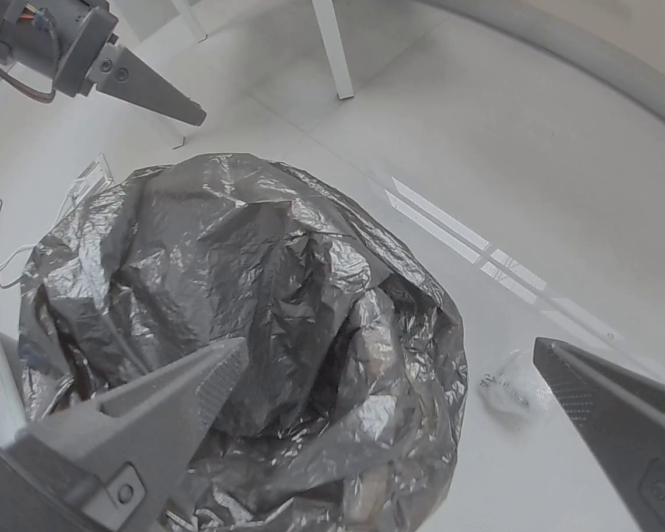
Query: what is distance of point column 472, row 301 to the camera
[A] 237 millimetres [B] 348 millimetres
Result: [B] 348 millimetres
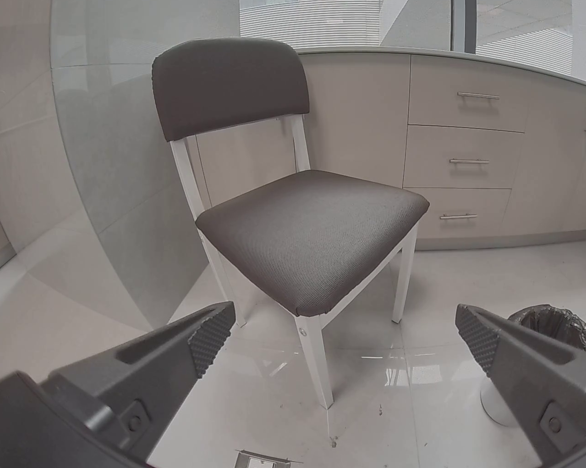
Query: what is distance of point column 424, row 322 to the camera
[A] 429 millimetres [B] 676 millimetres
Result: [B] 676 millimetres
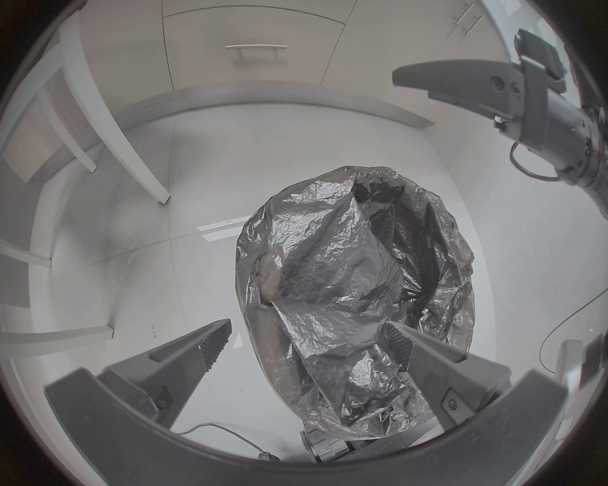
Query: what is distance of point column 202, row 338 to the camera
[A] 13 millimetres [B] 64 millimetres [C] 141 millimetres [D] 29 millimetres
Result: [B] 64 millimetres
